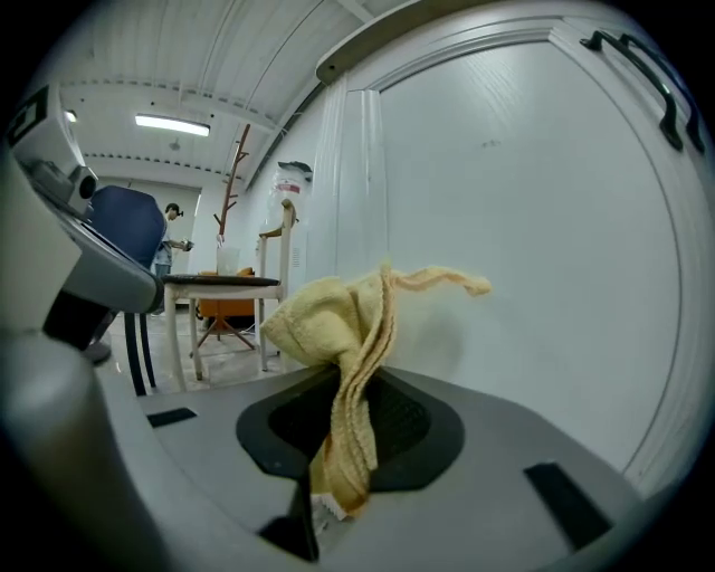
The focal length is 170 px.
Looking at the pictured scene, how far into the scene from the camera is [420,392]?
0.208 feet

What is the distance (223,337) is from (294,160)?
1863 millimetres

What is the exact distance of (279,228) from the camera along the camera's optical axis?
2.284ft

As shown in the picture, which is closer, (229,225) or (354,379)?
(354,379)

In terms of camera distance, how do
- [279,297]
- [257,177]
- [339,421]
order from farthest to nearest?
[257,177] → [279,297] → [339,421]

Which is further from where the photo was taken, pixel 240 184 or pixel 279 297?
pixel 240 184

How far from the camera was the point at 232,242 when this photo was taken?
3165mm

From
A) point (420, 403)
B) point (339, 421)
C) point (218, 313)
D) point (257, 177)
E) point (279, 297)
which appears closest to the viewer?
point (420, 403)

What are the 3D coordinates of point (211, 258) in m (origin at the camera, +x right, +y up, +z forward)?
(-3.042, 0.502, 2.883)

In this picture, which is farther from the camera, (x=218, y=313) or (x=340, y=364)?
(x=218, y=313)

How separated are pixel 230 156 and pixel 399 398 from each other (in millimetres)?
4417

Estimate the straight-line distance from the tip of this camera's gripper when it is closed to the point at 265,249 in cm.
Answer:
81.7

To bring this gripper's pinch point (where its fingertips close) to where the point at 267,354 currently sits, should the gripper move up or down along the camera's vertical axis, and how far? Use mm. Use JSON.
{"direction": "down", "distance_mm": 386}

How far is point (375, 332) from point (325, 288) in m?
0.044

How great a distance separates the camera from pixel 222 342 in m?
1.059

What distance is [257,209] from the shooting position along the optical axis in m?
2.392

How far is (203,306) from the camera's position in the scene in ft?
3.873

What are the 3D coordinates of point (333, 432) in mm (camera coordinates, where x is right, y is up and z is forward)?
(-15, -97, 87)

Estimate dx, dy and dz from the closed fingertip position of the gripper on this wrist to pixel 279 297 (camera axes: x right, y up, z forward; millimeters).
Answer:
(-220, 8, 366)

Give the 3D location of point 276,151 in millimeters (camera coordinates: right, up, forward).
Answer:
(-1292, 2116, 2161)

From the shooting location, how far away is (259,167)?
2.760 metres

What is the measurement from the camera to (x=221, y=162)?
2.575 m

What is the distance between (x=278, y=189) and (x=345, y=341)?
1297 millimetres

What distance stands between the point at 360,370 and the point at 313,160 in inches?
62.54

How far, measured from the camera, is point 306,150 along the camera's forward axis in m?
1.332

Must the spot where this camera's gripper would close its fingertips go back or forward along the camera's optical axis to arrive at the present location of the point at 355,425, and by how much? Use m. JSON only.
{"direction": "back", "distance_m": 0.021}
